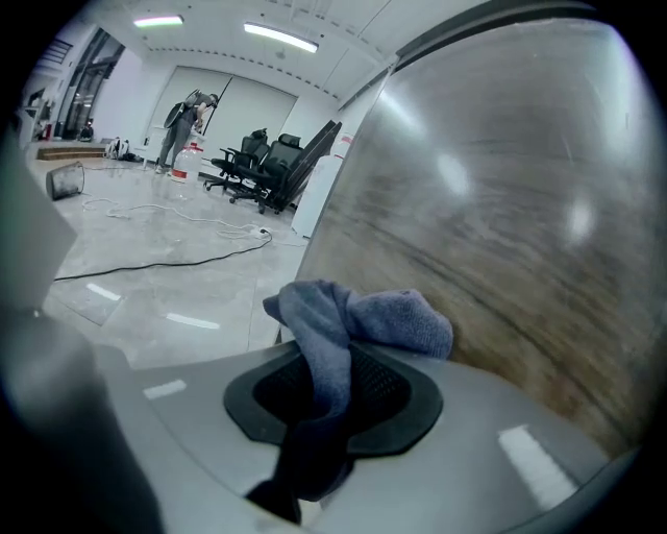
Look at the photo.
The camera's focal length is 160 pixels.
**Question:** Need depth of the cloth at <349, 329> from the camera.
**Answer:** 99 millimeters

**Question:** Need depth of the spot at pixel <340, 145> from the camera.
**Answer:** 1234 millimeters

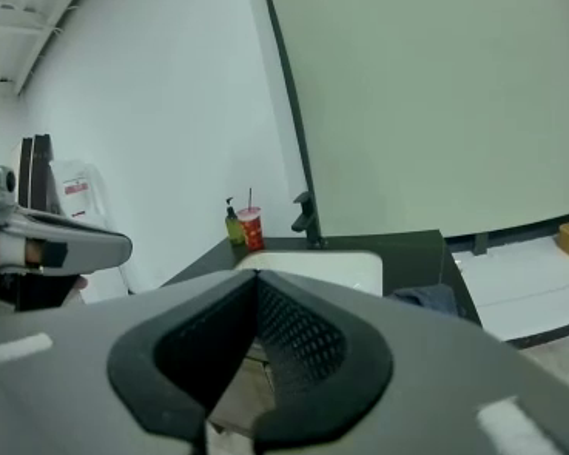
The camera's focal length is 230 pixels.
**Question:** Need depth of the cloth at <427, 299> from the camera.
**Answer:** 430 millimeters

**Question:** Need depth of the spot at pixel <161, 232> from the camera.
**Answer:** 1296 millimeters

